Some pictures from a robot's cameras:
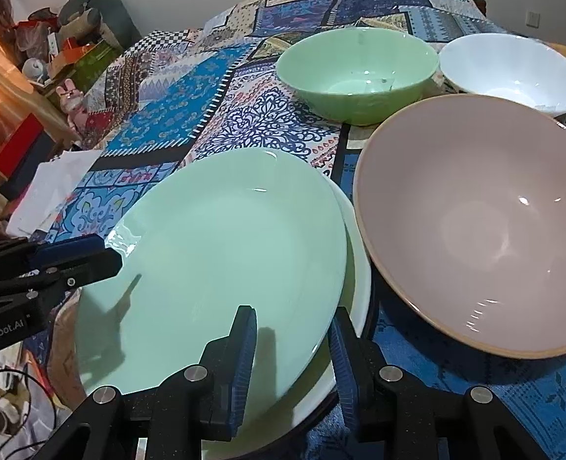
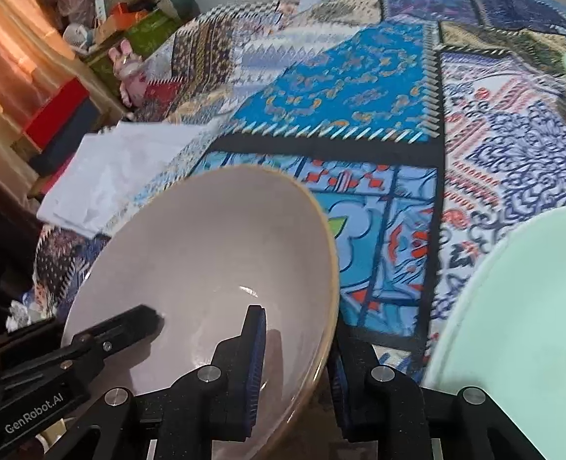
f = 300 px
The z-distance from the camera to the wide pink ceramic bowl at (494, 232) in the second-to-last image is 5.8 inches.
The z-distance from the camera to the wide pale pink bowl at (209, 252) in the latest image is 6.4 inches.
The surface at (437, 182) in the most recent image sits 6.6 inches from the camera.
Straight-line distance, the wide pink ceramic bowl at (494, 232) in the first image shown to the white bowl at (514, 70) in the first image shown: 7.9 inches.
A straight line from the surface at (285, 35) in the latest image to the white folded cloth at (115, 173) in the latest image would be 16.8 inches long.
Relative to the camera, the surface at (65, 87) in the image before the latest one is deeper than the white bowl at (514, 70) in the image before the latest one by 23.7 inches.
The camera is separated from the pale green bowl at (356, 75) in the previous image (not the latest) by 11.1 inches.
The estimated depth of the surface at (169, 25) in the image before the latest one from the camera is 52.7 inches.
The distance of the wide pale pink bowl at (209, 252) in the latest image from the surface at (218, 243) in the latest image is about 0.3 inches.
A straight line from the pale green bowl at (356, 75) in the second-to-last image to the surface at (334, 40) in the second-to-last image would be 1.8 inches long.
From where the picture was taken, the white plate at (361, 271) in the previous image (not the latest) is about 5.4 inches away.
